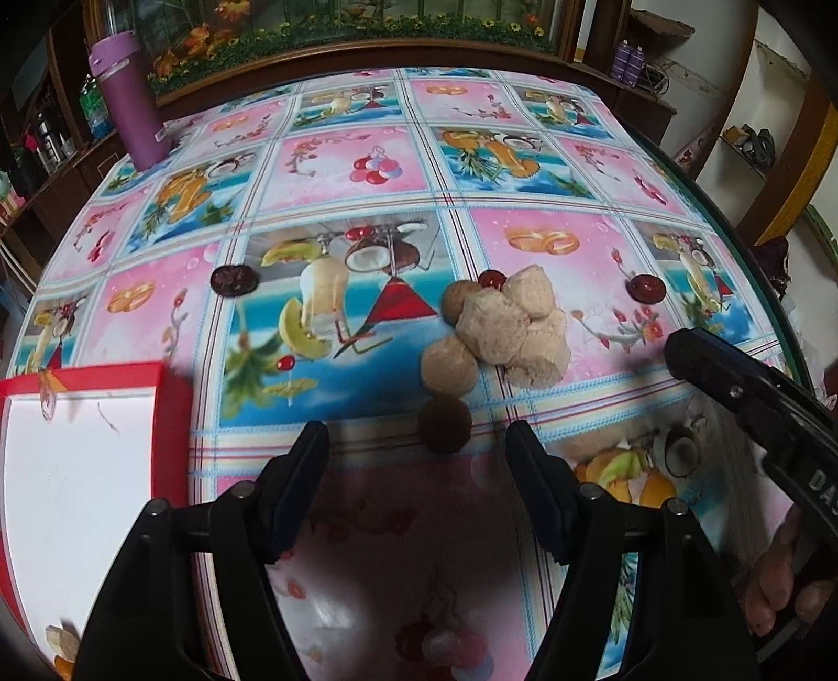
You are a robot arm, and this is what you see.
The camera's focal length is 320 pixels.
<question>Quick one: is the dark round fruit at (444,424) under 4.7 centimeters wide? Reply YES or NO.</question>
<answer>YES</answer>
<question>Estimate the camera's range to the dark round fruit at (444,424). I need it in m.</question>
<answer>0.114 meters</answer>
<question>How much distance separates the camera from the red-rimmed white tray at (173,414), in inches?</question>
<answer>4.4 inches</answer>
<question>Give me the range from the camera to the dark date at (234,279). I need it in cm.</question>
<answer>15.0 centimeters</answer>
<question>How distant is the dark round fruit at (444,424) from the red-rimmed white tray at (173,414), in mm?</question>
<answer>117 millimeters</answer>
